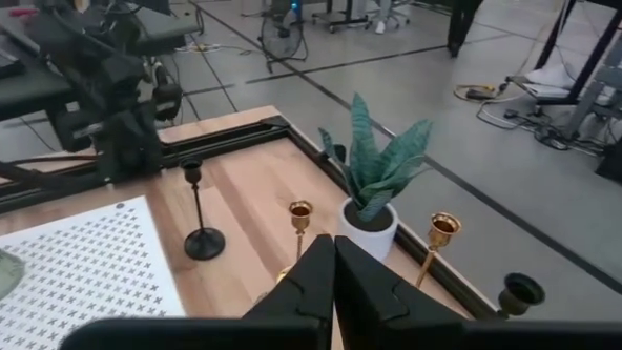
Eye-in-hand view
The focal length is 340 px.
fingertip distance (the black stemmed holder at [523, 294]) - 268 millimeters
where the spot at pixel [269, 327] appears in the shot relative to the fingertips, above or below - below
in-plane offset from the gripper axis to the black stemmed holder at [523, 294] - 181 millimeters to the right; 131 millimeters down
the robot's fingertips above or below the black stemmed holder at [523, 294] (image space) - above
